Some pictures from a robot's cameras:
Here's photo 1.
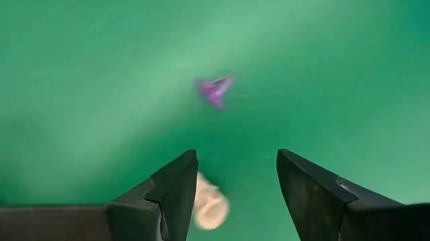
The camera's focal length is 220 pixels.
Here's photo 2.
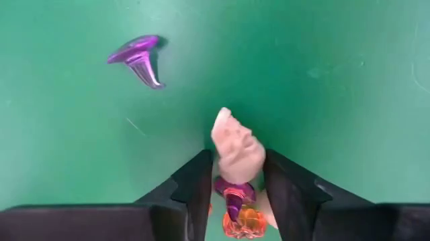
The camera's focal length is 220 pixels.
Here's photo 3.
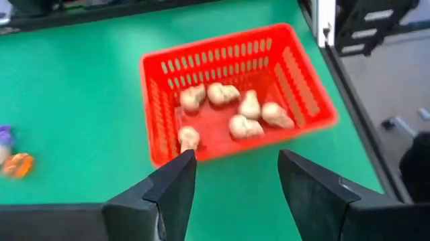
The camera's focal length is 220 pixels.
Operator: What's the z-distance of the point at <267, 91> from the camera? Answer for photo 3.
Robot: 24.8cm
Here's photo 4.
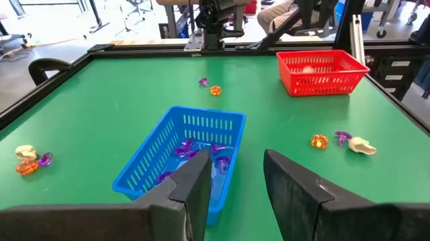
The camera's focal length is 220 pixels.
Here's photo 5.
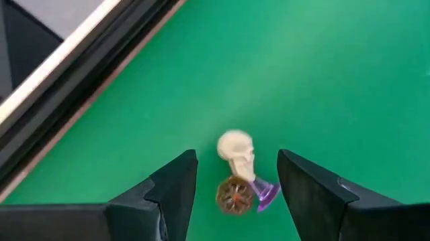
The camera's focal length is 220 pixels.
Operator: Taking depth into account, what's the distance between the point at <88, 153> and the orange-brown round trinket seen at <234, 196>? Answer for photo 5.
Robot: 9.9cm
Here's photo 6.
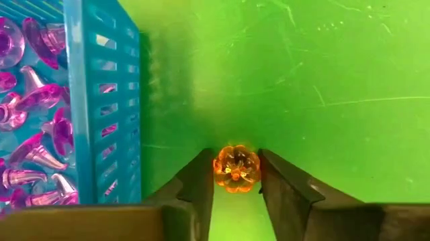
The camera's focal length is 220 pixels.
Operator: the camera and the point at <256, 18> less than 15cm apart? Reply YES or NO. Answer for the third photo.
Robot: NO
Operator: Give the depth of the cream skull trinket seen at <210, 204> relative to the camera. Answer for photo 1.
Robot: 10.5cm
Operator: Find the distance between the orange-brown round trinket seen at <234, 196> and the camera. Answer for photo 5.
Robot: 13.3cm
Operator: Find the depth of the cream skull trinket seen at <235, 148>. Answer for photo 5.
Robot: 13.1cm
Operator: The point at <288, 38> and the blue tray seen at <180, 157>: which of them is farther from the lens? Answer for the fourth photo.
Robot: the point at <288, 38>
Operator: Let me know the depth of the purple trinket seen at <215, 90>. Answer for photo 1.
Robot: 10.3cm
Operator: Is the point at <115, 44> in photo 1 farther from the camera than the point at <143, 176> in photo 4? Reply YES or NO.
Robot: NO
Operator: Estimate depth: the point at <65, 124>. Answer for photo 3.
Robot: 24.5cm
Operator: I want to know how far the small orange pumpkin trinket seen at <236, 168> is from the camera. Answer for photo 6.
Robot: 9.7cm
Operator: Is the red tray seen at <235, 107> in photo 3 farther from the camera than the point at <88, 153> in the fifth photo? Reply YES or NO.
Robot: YES
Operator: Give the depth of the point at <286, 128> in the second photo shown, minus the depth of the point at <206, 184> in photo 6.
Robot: 2.1cm
